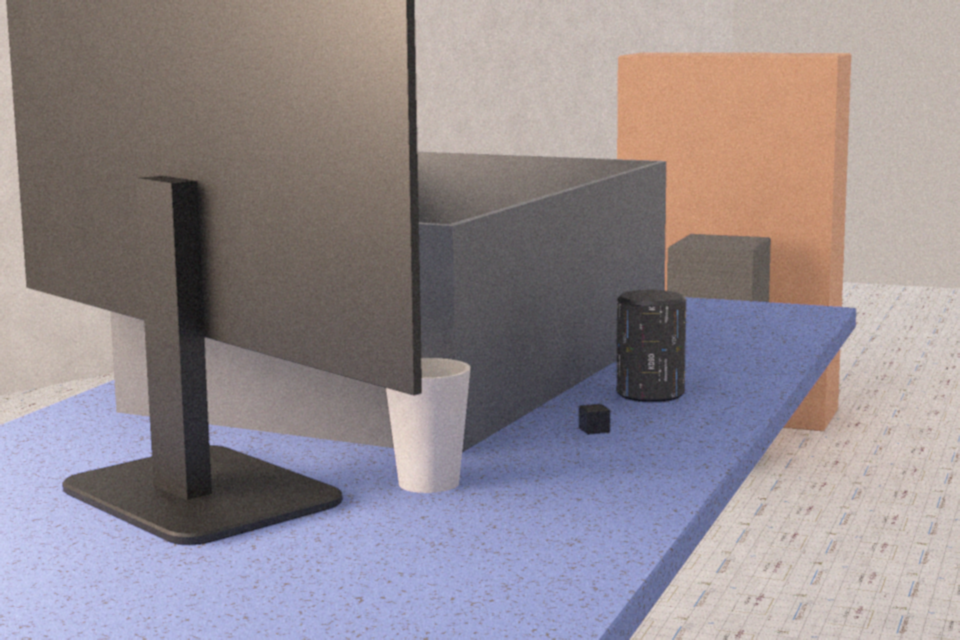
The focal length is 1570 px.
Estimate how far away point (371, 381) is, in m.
1.16
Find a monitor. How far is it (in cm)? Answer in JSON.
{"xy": [223, 216], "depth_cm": 127.8}
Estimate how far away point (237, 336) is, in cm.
128.9
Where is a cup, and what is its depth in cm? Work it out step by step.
Pixel: (431, 427)
Edges: (417, 491), (430, 358)
Size in the image = sqrt((430 - 417)^2 + (491 - 358)^2) = 134 px
Actual size ≈ 12.2 cm
Distance = focal length * actual size / size in the image = 1570 * 12.2 / 134 = 142.9 cm
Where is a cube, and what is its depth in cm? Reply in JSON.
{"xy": [594, 419], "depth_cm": 155.2}
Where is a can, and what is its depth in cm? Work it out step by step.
Pixel: (651, 345)
Edges: (651, 290), (651, 402)
Size in the image = 402 - 290 = 112 px
Actual size ≈ 11.9 cm
Distance = focal length * actual size / size in the image = 1570 * 11.9 / 112 = 166.8 cm
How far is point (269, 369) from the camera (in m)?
1.56
